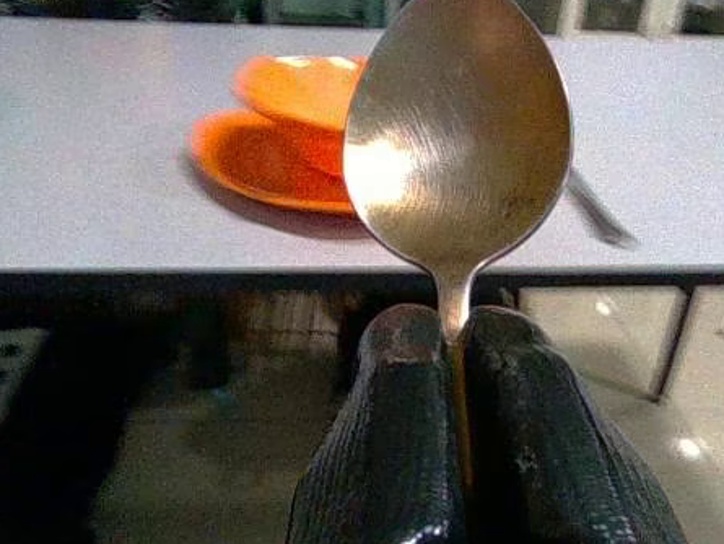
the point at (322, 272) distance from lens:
36 centimeters
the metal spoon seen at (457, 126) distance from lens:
12 centimeters
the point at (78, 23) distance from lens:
91 centimeters
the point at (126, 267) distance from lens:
35 centimeters
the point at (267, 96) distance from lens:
46 centimeters
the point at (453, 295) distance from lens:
11 centimeters
